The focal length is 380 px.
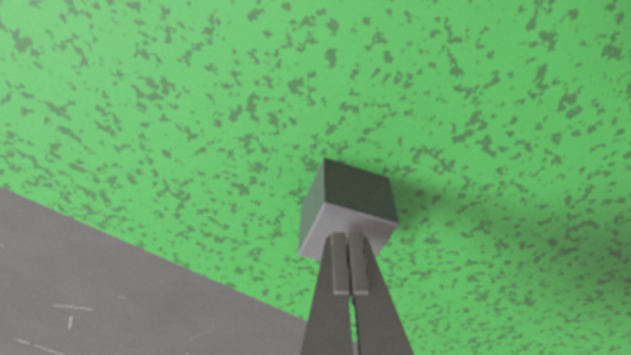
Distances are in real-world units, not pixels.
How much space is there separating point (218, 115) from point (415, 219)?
0.336 ft

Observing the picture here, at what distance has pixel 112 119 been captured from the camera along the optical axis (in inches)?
6.00

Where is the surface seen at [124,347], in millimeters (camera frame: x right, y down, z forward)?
(-131, 116, 261)

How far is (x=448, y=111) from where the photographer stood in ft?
0.488

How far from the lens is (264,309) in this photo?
0.232 metres

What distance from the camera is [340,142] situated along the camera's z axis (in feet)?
0.518

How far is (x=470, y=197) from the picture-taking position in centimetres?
17.5

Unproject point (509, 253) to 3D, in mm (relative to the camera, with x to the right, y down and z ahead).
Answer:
(99, 39, 197)

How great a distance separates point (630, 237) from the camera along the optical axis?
18.9 cm

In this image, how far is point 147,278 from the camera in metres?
0.215

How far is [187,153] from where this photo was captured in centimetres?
16.2

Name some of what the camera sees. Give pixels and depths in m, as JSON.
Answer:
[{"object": "cube", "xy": [347, 208], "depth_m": 0.140}]
